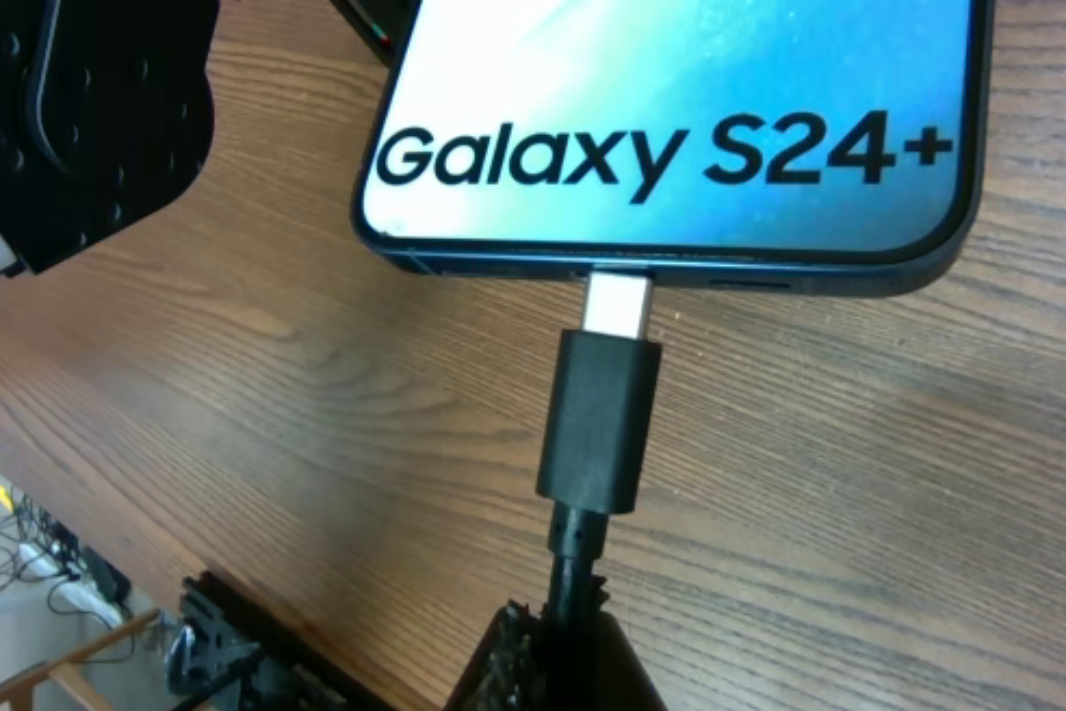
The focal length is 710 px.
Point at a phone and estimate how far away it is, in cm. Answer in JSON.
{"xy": [698, 141], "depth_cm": 8.1}
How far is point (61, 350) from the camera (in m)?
0.600
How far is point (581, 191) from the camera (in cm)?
8.5
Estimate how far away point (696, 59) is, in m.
0.084
